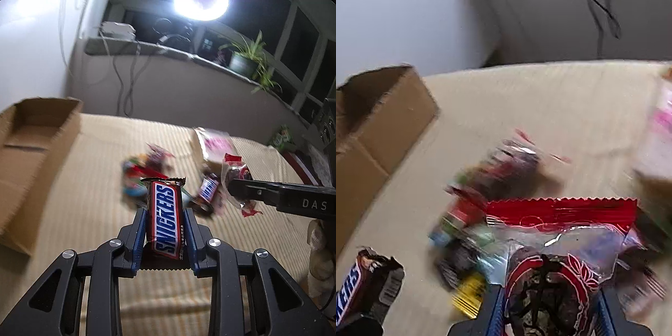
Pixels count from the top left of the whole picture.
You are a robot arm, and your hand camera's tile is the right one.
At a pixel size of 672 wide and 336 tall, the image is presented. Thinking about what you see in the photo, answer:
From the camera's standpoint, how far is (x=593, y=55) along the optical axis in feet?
2.20

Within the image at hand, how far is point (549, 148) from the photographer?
27.2 cm

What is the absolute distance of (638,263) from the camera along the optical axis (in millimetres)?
169

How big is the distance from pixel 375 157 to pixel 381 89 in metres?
0.14

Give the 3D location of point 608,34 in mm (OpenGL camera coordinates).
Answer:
(198, 270, -613)

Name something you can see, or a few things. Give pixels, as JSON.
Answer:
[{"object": "red-edged clear snack packet", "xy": [556, 296]}]

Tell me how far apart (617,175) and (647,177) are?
0.04m

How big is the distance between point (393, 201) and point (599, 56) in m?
0.54

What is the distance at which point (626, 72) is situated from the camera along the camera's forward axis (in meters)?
0.30

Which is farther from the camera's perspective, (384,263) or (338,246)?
(338,246)

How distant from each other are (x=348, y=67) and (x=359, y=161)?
0.24m

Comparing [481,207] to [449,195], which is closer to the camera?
[481,207]

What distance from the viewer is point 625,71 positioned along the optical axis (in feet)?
0.99

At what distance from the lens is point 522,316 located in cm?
11.0

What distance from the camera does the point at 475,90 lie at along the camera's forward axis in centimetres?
37.6

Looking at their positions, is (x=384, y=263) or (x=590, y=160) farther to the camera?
(x=590, y=160)

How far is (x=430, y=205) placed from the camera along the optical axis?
0.28 meters

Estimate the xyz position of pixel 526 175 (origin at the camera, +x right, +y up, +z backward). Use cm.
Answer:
(1.6, -0.5, -23.9)
